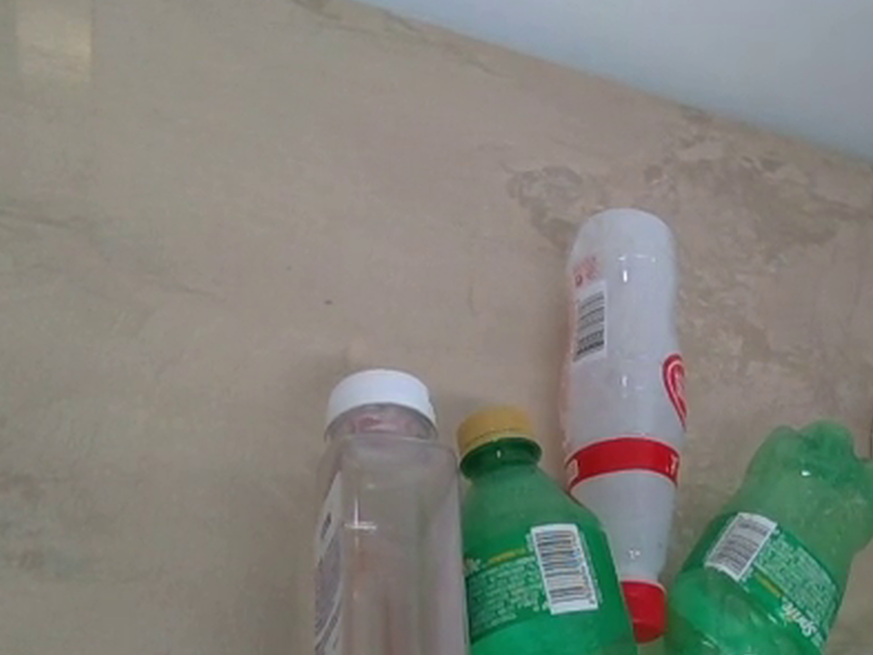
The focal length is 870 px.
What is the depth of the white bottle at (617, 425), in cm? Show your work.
Physical span ~ 5.2 cm
Opposite edges: (563, 425), (683, 425)
Apparent span = 683 - 563 = 120 px
Depth = focal length * physical span / apparent span = 870 * 5.2 / 120 = 37.7 cm
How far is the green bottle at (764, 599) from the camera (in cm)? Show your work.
Physical span ~ 6.0 cm
Opposite edges: (687, 561), (828, 632)
Apparent span = sqrt((828 - 687)**2 + (632 - 561)**2) = 158 px
Depth = focal length * physical span / apparent span = 870 * 6.0 / 158 = 33.0 cm
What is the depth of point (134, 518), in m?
0.306
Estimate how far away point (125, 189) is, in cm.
39.1
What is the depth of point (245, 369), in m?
0.359
